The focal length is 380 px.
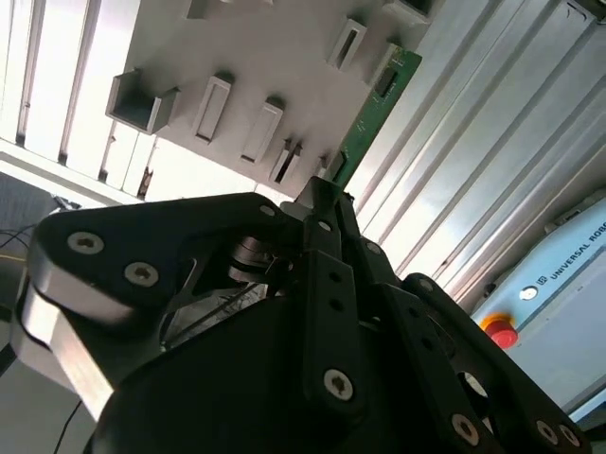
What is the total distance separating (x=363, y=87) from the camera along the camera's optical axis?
0.31 meters

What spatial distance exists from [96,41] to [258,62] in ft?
0.45

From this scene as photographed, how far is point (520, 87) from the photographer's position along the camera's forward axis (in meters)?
0.32

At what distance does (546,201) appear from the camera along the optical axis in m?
0.36

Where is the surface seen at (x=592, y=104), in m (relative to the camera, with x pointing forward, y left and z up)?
(0.319, -0.250, 0.103)

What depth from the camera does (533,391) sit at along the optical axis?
0.09m

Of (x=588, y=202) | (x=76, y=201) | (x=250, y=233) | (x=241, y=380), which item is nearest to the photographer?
(x=241, y=380)

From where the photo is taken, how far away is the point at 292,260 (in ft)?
0.39

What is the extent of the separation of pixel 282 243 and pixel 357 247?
0.03 meters

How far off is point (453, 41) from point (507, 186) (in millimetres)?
147

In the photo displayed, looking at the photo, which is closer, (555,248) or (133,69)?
(133,69)

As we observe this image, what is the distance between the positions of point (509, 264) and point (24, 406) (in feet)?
5.81

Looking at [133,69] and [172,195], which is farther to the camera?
[172,195]

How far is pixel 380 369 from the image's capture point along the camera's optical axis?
0.276ft

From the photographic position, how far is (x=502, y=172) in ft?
1.15

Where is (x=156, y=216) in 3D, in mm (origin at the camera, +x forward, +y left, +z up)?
(92, 35, 2)

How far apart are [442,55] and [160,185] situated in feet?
0.93

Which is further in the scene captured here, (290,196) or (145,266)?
(290,196)

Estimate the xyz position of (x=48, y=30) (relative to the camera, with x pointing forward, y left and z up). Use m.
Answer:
(0.305, 0.208, 0.160)

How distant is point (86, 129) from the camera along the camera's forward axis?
34.6 centimetres

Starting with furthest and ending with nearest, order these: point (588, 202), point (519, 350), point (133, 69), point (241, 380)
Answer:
point (519, 350), point (588, 202), point (133, 69), point (241, 380)

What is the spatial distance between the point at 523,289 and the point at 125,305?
0.40 meters

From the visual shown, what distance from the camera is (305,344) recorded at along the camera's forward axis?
0.07 m
